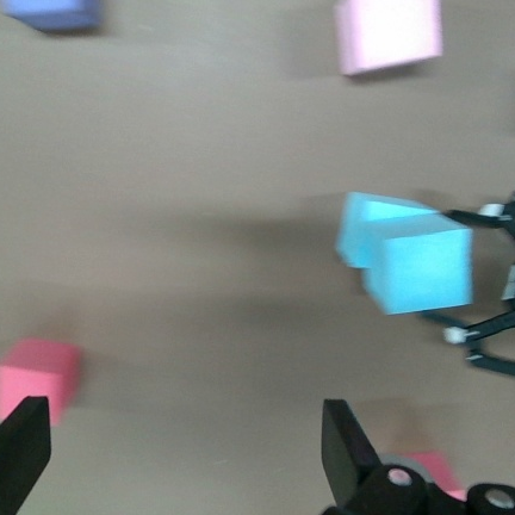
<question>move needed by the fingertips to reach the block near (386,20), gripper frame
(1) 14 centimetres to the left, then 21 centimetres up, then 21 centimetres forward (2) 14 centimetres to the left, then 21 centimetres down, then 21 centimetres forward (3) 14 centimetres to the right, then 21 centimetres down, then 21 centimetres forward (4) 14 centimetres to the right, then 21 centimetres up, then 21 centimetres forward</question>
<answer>(4) 14 centimetres to the right, then 21 centimetres up, then 21 centimetres forward</answer>
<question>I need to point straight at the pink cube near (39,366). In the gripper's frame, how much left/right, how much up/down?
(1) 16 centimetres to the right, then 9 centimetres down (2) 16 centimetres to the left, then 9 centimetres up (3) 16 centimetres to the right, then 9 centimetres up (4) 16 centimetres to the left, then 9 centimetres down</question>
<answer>(4) 16 centimetres to the left, then 9 centimetres down</answer>
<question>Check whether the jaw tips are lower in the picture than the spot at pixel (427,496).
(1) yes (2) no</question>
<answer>(2) no</answer>
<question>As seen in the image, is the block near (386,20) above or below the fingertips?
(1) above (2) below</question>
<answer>(1) above</answer>
